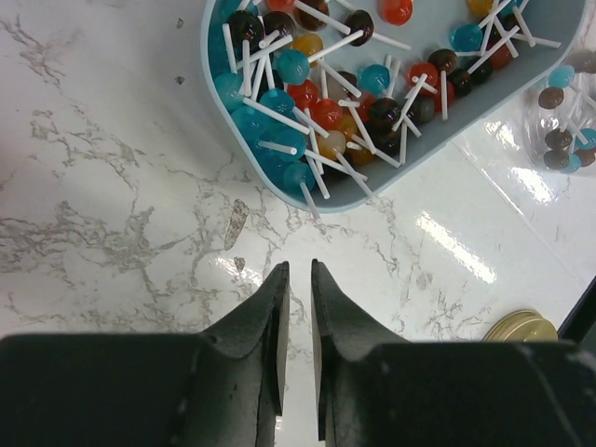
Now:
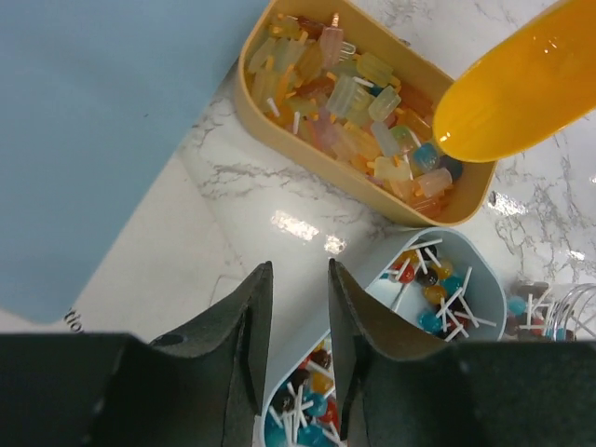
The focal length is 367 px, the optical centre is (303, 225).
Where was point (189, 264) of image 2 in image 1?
out of view
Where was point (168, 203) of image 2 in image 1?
out of view
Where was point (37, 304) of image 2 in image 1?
out of view
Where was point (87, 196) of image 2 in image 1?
out of view
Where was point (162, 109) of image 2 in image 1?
out of view
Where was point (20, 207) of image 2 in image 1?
out of view
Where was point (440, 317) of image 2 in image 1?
[481, 31]
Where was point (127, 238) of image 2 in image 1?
out of view
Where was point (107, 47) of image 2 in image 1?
out of view
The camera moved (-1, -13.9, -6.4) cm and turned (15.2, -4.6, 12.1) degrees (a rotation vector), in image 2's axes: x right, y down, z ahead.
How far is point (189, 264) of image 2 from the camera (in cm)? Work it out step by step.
Same point in image 1: out of view, so can't triangulate
Estimated depth: about 21.7 cm
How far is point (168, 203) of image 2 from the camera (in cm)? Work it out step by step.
Same point in image 1: out of view, so can't triangulate
Estimated depth: about 22.2 cm
